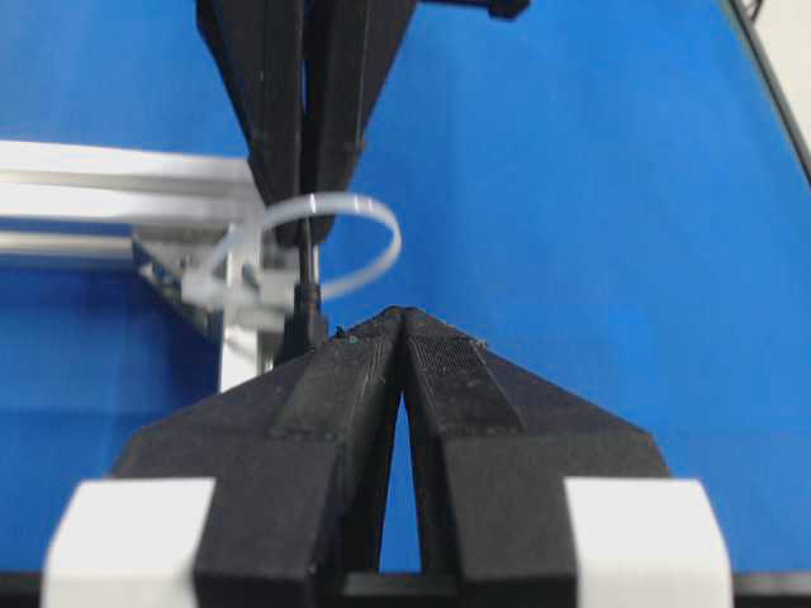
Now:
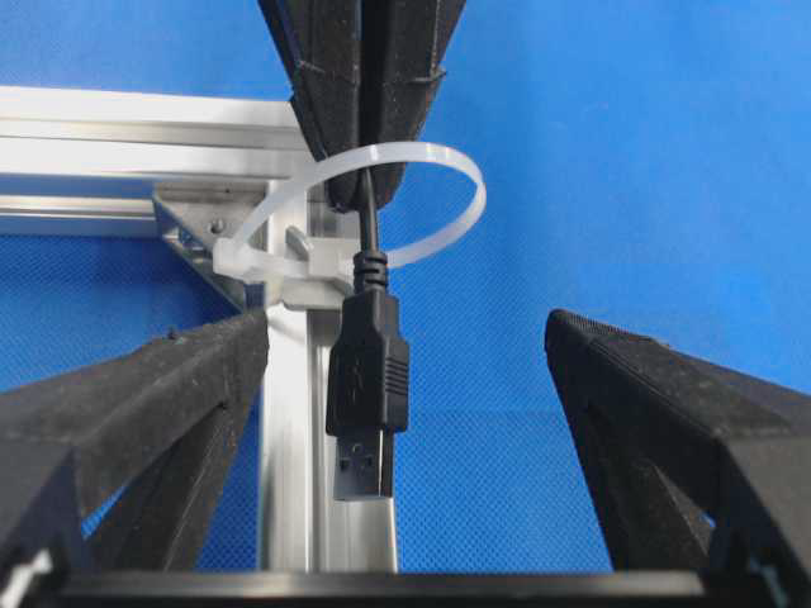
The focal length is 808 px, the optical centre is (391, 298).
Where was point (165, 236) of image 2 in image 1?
[140, 270]
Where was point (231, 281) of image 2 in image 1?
[195, 309]
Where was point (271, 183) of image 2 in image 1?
[231, 225]
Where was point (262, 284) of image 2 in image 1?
[222, 309]
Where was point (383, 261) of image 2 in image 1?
[317, 290]
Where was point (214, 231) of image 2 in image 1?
[182, 265]
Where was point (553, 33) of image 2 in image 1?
[477, 100]
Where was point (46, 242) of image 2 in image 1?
[38, 275]
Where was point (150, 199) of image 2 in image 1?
[129, 238]
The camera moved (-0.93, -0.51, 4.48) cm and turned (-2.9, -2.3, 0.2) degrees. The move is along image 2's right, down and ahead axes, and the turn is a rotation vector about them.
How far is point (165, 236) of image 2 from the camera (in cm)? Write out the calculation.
In image 1: (140, 270)
Lens distortion: small
Corrected for the turn = (140, 270) rotated by (2.9, 2.3, -0.2) degrees = (174, 230)
Shift in x = 174 - 165 = 9 px, too small to triangulate
Depth by eye: about 22.7 cm
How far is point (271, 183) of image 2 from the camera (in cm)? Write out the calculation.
In image 1: (231, 225)
Lens distortion: small
Corrected for the turn = (231, 225) rotated by (2.9, 2.3, -0.2) degrees = (263, 185)
Shift in x = 263 - 271 = -8 px, too small to triangulate
Depth by eye: about 21.5 cm
